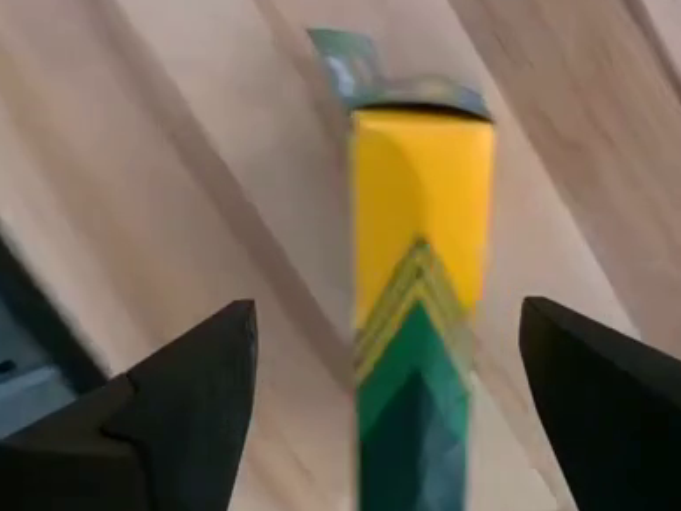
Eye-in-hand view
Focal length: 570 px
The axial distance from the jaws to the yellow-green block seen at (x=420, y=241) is 0.6 cm.
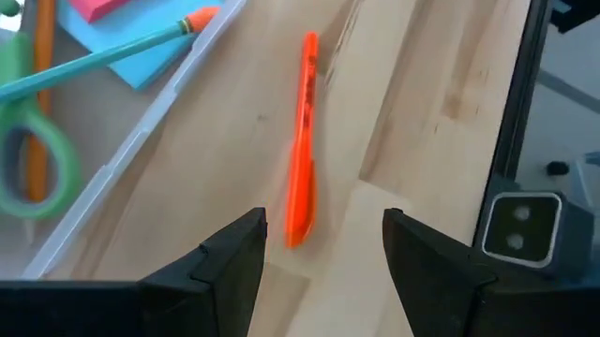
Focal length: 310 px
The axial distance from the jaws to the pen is 8.5 cm.
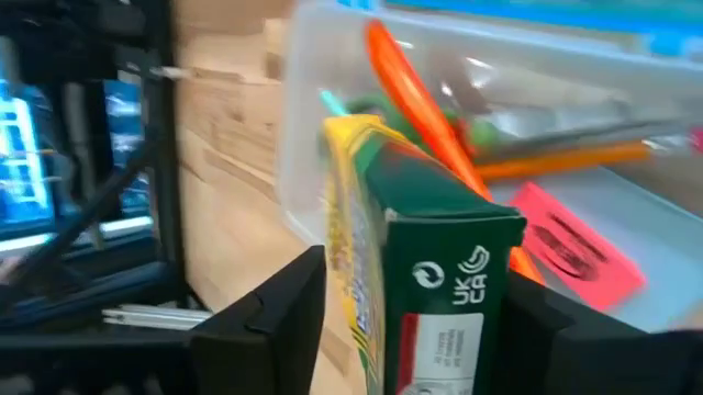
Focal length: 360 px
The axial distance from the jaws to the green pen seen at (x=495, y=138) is 4.7 cm.
